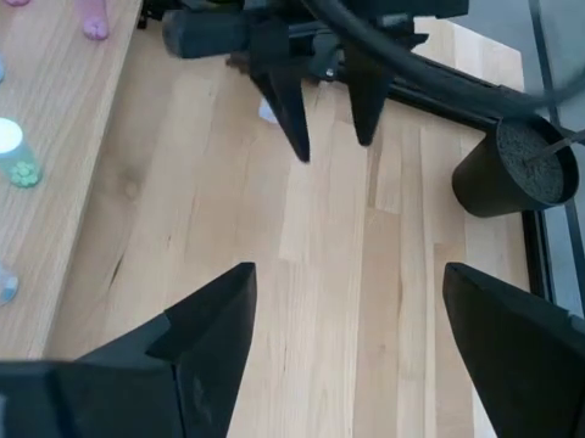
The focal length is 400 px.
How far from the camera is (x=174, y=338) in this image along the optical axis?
0.215 ft

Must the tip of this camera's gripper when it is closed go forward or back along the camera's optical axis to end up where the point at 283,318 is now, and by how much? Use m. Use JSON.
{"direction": "forward", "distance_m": 0.280}

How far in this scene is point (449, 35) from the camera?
2.045 feet

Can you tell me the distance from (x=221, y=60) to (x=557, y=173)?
1.407ft

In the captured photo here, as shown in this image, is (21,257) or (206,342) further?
(21,257)

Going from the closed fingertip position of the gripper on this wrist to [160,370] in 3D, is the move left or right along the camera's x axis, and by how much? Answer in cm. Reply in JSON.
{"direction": "left", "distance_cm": 3.5}

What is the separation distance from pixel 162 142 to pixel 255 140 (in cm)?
9.9

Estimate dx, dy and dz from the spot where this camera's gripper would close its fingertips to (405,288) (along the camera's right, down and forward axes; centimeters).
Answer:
(11.3, 6.2, 33.2)

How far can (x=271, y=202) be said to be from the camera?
42.6 centimetres

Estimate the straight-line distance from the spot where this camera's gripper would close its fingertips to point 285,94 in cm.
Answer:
15.5

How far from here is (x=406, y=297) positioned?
0.437 meters

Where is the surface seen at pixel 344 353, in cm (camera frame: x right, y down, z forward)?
(5.3, 13.7, 39.4)

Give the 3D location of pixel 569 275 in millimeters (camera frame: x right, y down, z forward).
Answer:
(1279, 261, 1717)

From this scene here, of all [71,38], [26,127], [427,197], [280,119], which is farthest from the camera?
[427,197]

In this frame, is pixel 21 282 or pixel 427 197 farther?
pixel 427 197

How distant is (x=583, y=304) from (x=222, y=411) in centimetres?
210.3

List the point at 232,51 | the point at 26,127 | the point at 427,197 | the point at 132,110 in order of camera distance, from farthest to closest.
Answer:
the point at 427,197, the point at 132,110, the point at 26,127, the point at 232,51

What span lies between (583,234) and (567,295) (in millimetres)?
377

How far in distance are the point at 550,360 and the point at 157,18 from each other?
50.8 centimetres

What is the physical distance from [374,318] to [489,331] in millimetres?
351

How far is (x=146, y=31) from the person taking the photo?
0.449 meters

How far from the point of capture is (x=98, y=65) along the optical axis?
1.211 ft

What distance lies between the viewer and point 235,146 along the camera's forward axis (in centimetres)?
43.5

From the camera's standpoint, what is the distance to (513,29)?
227.3cm

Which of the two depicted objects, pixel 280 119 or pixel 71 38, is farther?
pixel 71 38

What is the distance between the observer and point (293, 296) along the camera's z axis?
0.399 metres

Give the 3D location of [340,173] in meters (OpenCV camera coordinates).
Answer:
(0.058, -0.055, 0.467)
